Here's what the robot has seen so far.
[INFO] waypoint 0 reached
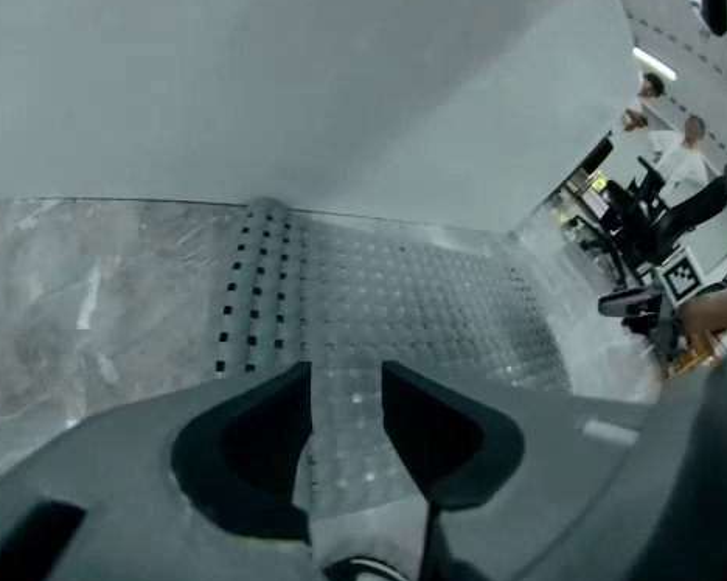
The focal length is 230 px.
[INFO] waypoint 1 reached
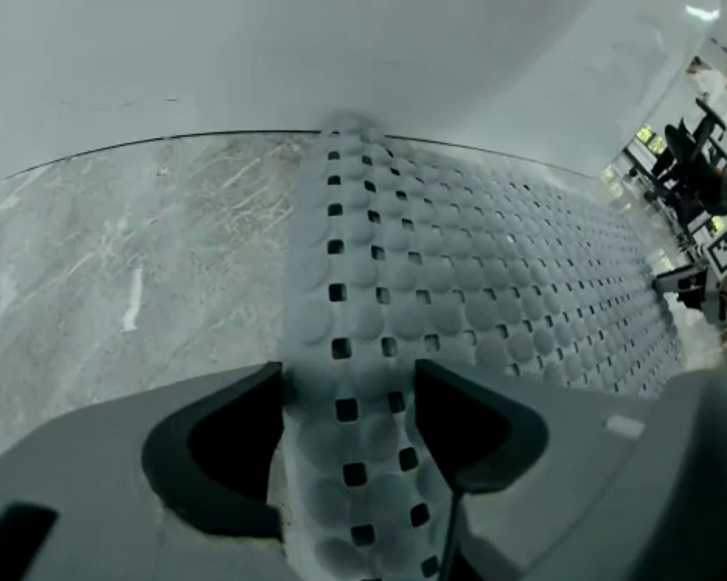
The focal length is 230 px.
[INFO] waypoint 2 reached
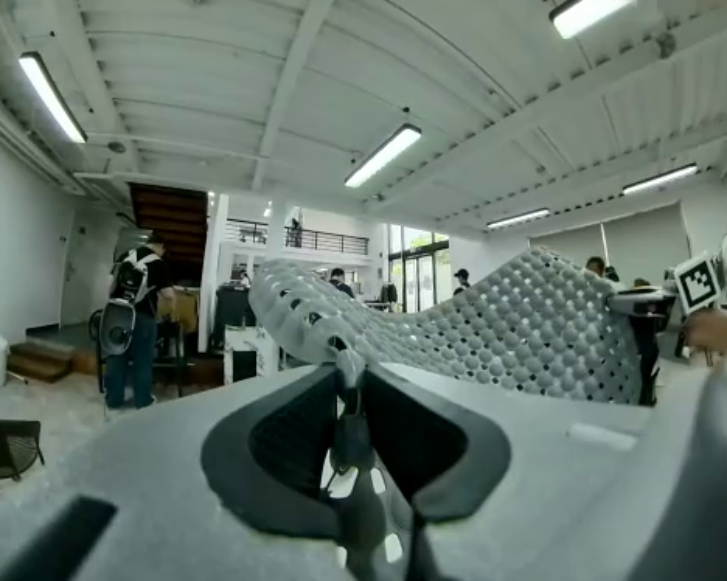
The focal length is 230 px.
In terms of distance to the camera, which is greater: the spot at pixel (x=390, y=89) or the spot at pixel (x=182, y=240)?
spot at pixel (x=182, y=240)
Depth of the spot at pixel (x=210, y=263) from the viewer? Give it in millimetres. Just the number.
2807
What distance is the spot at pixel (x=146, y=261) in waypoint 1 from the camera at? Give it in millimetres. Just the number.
109
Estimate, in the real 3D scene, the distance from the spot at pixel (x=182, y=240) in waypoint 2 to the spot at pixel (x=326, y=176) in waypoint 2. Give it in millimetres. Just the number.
2659
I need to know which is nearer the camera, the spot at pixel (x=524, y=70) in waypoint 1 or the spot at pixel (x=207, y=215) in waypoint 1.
spot at pixel (x=207, y=215) in waypoint 1
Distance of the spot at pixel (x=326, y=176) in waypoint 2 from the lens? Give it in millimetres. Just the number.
2879
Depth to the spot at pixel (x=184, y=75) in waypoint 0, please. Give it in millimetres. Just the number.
135
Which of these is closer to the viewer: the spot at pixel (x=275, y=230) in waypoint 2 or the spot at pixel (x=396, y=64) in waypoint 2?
spot at pixel (x=396, y=64) in waypoint 2
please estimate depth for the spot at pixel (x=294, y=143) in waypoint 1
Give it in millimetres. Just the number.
179
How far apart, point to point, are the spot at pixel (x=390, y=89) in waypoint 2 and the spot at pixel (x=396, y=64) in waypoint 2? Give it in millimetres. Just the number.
246
